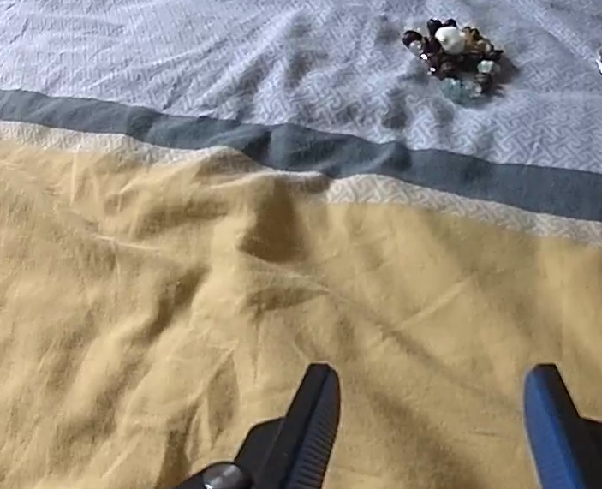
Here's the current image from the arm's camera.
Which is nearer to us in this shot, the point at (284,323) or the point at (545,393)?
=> point at (545,393)
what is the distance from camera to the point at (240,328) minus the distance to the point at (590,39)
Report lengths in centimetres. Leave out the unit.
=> -8.3
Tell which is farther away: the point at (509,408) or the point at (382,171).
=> point at (382,171)
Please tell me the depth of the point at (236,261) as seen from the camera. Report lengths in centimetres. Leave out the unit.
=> 20.1
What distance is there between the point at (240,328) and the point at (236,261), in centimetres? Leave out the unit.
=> 2.8
